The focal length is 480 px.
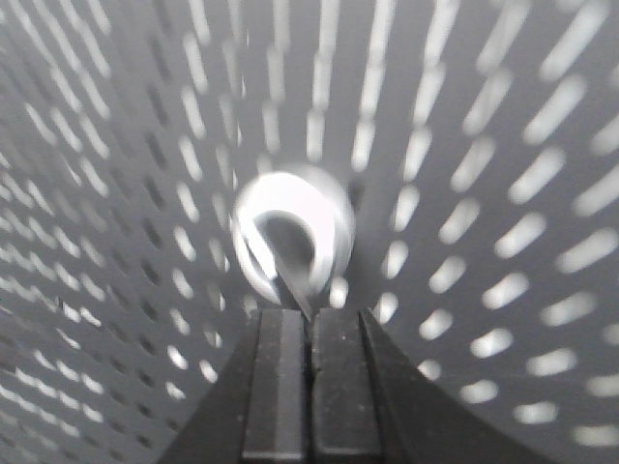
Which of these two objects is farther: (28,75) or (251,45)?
(28,75)

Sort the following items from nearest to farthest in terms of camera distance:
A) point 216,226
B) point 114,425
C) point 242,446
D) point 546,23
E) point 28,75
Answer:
point 242,446 → point 546,23 → point 216,226 → point 28,75 → point 114,425

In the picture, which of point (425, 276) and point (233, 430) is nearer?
point (233, 430)

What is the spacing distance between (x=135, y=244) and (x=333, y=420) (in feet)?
0.43

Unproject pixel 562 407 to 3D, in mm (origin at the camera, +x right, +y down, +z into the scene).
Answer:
(72, 54, 136)

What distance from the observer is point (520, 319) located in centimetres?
13.6

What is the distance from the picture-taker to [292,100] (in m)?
0.15

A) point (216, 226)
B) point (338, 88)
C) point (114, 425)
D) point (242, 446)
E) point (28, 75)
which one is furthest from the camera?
point (114, 425)

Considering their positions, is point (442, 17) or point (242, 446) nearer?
point (242, 446)

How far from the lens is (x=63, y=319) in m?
0.21

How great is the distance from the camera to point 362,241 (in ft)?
0.51

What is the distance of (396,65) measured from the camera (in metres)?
0.13

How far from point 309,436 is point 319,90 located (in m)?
0.10

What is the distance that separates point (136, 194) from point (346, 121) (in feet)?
0.28

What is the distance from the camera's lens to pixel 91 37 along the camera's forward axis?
0.17 meters

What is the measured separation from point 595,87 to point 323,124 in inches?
2.81

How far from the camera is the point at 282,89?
0.488 ft

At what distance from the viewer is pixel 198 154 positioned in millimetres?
167

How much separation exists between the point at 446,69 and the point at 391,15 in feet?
0.07

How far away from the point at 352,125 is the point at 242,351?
0.252 feet

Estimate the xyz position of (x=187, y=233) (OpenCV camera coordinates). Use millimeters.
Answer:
(-44, 6, 176)

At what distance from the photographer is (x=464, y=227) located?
140 millimetres

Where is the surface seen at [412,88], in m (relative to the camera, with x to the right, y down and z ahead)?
(0.029, -0.036, 0.133)
